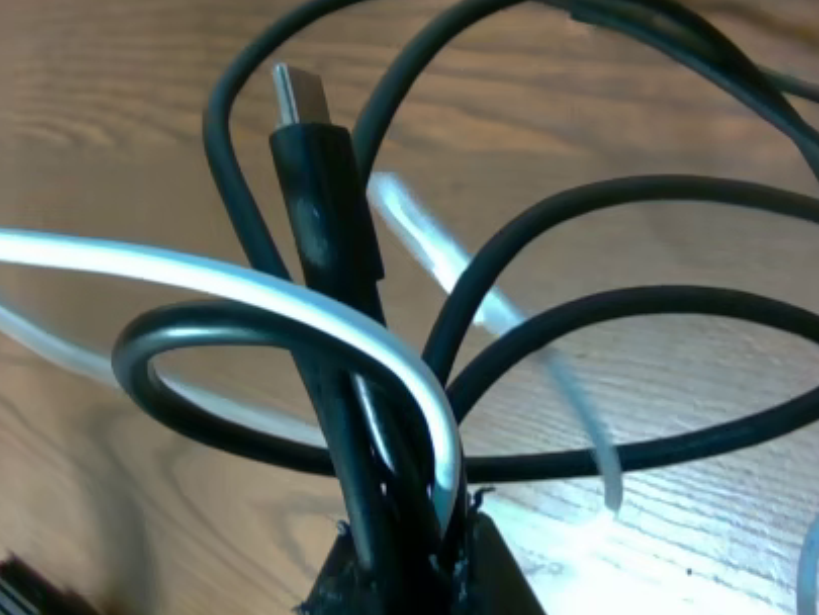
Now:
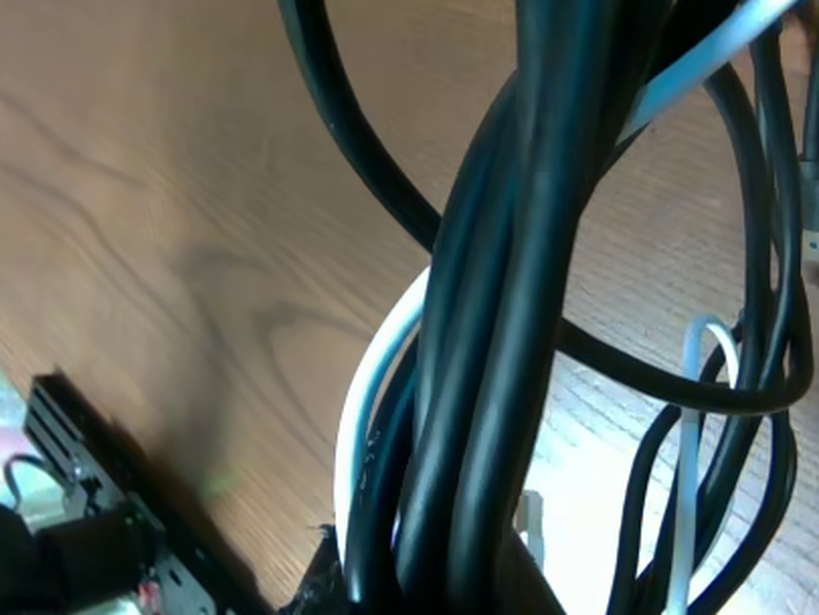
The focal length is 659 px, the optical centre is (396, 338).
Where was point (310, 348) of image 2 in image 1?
[205, 470]
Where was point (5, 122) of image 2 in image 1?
out of view
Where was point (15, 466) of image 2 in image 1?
out of view
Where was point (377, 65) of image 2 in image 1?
[197, 219]
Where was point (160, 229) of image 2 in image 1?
[68, 399]
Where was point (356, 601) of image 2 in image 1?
on the gripper
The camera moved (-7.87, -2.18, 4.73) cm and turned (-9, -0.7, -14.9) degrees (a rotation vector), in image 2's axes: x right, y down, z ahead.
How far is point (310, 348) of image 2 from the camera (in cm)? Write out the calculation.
Match in image 1: (205, 470)
Lens distortion: small
With the camera's turn undone = (205, 470) rotated by (9, 0.7, 14.9) degrees = (202, 314)
Shift in x = 202 − 310 = -108 px
Pixels from centre = 202 − 396 = -194 px
Depth = (focal length × move right − pixels from centre × move ahead) / shift = (659 × (-7.87) − (-194) × 4.73) / (-108) = (-5186.33 − (-917.62)) / (-108) = -4268.71 / (-108) = 39.5 cm
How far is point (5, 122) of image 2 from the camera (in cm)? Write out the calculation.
Match in image 1: out of view, so can't triangulate
Estimated depth ≈ 63.8 cm
